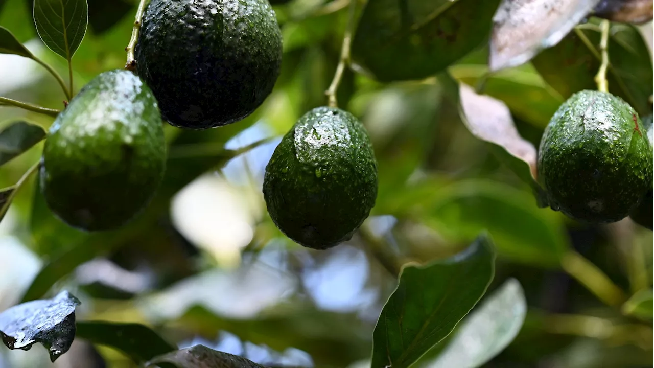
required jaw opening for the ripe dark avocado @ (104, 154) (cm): 7
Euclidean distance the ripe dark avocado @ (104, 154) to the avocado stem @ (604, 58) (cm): 38
